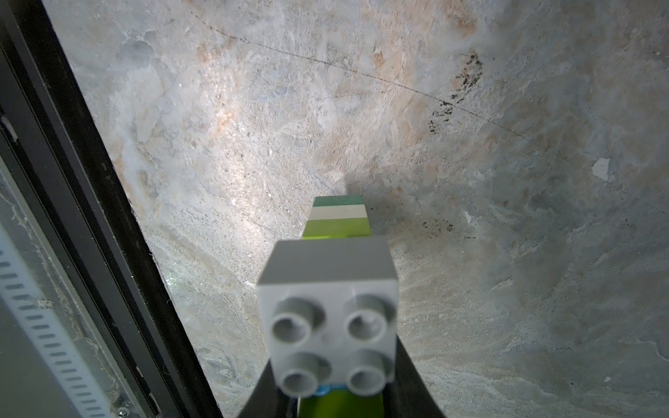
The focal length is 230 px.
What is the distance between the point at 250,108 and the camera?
0.177 metres

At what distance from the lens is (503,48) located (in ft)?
0.548

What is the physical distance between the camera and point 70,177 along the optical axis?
18.9 cm

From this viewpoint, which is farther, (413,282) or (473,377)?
(473,377)

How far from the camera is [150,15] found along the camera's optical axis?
0.520 feet

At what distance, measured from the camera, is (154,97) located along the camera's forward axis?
0.570 ft

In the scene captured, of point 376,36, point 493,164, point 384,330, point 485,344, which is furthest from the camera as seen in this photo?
point 485,344

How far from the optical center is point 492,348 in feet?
0.833

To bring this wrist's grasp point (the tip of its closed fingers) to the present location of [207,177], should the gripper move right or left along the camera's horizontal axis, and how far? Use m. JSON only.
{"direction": "left", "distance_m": 0.109}

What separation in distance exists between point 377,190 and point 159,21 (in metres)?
0.190

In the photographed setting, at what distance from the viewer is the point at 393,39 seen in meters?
0.165

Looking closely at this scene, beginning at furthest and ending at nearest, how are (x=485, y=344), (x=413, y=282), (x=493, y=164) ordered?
(x=485, y=344) → (x=413, y=282) → (x=493, y=164)

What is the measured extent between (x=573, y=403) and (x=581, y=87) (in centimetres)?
34.0

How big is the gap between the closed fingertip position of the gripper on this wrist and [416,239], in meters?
0.137

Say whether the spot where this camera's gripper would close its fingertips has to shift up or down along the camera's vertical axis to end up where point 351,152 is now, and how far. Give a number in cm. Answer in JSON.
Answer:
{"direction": "up", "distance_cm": 9.0}

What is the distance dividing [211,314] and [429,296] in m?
0.217

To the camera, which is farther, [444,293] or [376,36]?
[444,293]

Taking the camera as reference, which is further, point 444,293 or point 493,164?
point 444,293

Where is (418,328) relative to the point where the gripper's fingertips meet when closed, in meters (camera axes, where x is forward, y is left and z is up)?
(0.148, -0.080, -0.067)

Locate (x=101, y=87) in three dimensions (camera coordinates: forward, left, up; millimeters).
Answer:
(172, 176, 81)

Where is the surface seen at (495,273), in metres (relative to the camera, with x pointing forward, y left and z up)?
(0.225, -0.148, -0.061)

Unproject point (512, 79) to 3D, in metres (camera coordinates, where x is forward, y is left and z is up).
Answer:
(0.173, -0.126, 0.087)

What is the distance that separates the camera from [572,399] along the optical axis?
28.1cm

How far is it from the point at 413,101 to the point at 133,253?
10.77 inches

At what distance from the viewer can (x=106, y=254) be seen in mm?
211

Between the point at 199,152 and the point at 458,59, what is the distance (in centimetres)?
20.6

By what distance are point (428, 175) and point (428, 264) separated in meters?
0.079
